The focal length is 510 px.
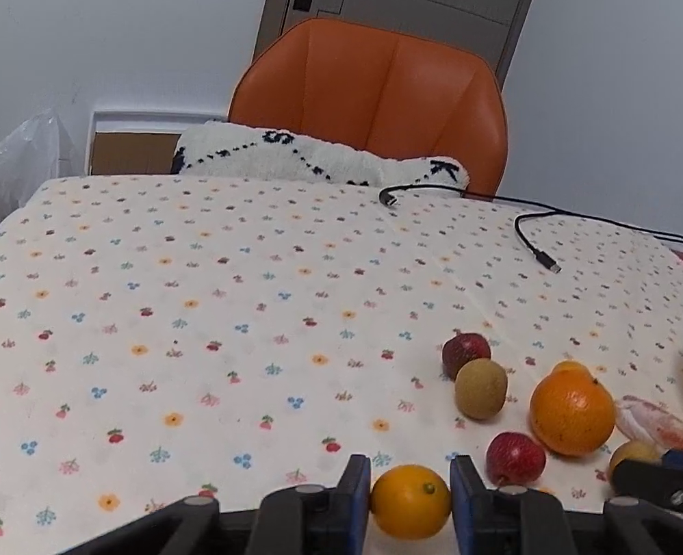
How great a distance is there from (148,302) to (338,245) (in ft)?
0.49

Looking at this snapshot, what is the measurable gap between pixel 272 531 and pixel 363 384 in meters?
0.16

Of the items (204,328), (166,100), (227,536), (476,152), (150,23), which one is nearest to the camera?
(227,536)

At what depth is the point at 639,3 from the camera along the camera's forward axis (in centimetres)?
110.8

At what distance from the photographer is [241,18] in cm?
142.8

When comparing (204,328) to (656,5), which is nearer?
(204,328)

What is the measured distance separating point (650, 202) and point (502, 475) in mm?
1192

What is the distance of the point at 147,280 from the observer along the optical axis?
0.28m

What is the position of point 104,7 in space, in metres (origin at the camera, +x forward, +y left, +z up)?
(1.278, 0.744, 0.840)

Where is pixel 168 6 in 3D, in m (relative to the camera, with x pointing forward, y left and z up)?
(1.342, 0.549, 0.837)

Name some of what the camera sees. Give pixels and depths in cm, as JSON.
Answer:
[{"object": "small orange citrus", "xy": [410, 501], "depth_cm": 12.8}]

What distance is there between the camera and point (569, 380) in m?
0.22

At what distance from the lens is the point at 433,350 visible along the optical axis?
0.27 m

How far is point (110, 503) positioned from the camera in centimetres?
15.5

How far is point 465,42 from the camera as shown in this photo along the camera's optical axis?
1.63m

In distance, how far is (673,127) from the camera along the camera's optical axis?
103.5 centimetres

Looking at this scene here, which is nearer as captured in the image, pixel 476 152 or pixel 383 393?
pixel 383 393

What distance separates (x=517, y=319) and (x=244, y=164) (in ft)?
1.79
